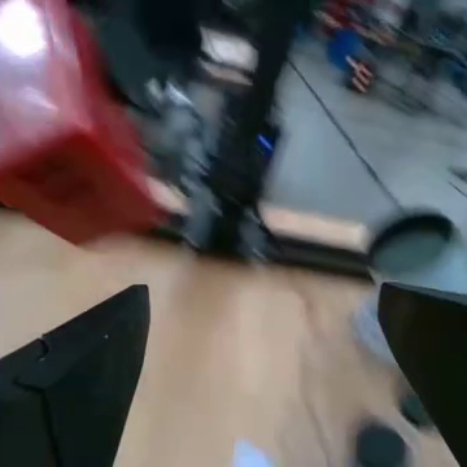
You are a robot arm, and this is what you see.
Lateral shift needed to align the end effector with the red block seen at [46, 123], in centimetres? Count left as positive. 4.8
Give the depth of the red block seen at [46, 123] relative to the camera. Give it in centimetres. 8.6
